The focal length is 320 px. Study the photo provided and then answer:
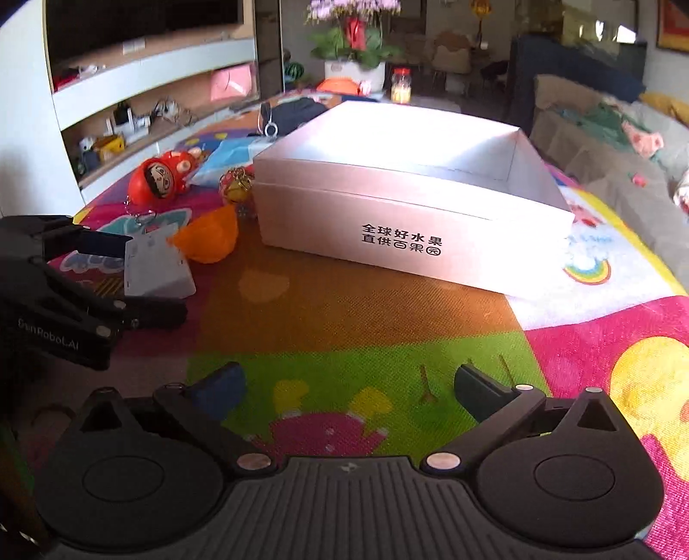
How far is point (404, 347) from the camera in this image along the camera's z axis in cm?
16.8

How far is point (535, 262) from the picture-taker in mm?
172

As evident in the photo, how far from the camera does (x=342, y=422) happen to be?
137 mm

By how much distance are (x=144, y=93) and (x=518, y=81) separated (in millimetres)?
2406

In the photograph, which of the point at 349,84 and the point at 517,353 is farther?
the point at 349,84

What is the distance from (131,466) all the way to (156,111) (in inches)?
92.35

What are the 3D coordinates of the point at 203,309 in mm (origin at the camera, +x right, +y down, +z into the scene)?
(-90, 12, 184)

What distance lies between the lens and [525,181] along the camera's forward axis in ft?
0.79

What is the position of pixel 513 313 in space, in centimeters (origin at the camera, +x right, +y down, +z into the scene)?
(10.4, 1.5, 18.4)

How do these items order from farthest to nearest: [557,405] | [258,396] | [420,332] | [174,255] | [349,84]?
[349,84] > [174,255] > [420,332] > [258,396] > [557,405]

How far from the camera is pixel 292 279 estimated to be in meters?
0.20

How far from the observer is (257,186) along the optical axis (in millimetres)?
189

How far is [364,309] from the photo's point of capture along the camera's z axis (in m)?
0.19

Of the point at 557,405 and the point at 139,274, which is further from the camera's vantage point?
the point at 139,274

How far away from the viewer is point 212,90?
1966 mm

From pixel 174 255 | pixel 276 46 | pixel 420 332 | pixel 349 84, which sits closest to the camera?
pixel 420 332

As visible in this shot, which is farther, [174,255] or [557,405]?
[174,255]

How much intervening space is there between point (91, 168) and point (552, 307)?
1.89m

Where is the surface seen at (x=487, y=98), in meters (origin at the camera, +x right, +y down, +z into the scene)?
(1.656, -2.295, 3.089)

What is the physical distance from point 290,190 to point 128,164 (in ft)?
5.71

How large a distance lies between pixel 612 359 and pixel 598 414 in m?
0.14

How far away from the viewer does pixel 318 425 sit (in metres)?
0.14

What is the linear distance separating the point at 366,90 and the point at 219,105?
4.833 feet
